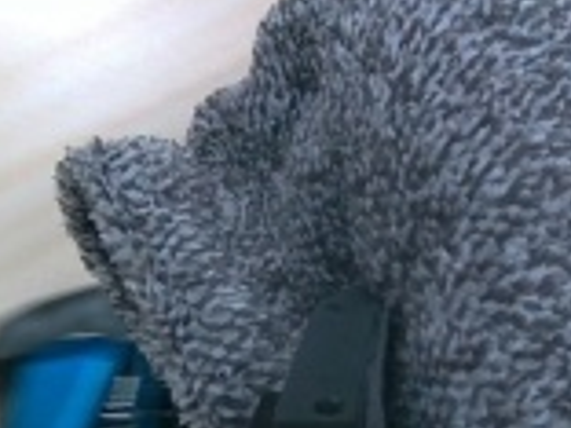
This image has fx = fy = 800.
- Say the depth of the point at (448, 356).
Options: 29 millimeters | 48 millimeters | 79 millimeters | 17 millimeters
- 79 millimeters
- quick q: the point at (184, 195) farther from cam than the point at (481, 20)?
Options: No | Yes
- Yes
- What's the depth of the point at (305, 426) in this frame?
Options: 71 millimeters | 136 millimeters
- 71 millimeters
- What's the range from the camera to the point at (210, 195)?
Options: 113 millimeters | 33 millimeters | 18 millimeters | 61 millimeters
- 113 millimeters
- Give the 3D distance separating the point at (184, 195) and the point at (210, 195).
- 3 millimeters
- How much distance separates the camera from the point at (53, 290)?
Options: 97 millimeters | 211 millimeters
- 211 millimeters
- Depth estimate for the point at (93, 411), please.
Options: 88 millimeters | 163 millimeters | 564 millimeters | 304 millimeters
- 163 millimeters
